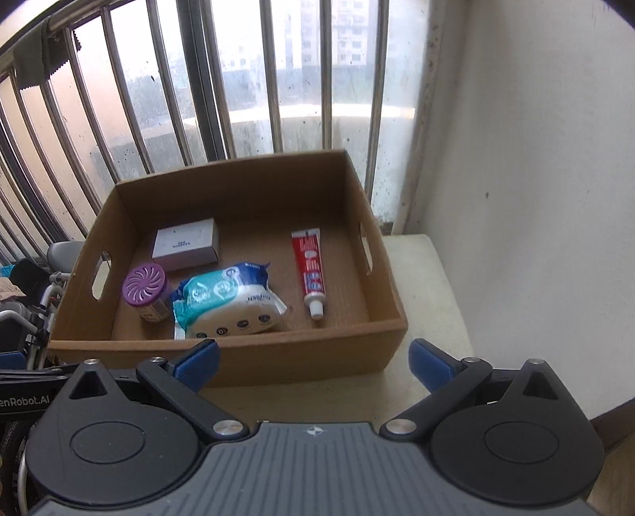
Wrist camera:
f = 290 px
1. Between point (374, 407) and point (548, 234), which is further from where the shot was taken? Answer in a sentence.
Point (548, 234) sits farther back.
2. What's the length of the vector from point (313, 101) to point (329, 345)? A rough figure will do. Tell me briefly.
Estimated: 566 millimetres.
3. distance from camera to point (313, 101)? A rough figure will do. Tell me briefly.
Looks like 588 millimetres.
